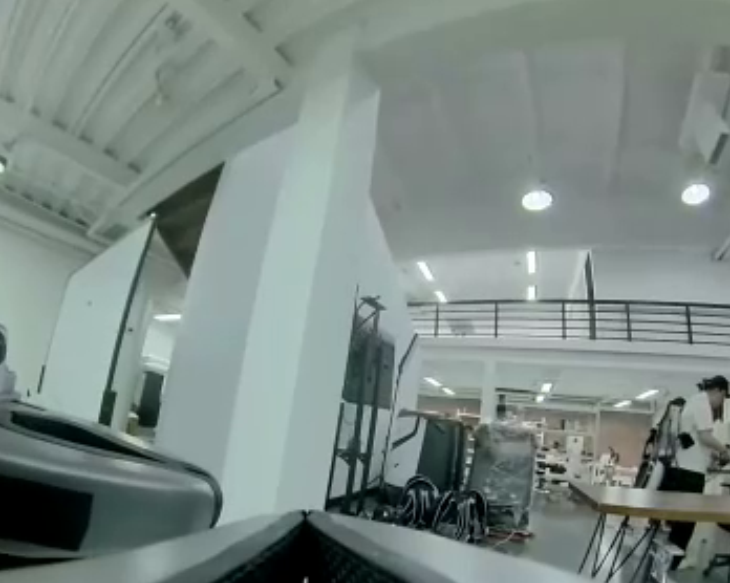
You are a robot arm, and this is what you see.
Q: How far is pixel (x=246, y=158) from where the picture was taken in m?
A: Around 1.77 metres
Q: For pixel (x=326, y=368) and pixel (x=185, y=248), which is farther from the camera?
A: Pixel (x=185, y=248)
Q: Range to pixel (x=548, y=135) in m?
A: Around 4.48 metres
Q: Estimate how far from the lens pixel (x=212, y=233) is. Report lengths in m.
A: Around 1.65 metres
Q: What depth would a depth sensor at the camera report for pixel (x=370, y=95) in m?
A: Around 1.27 metres
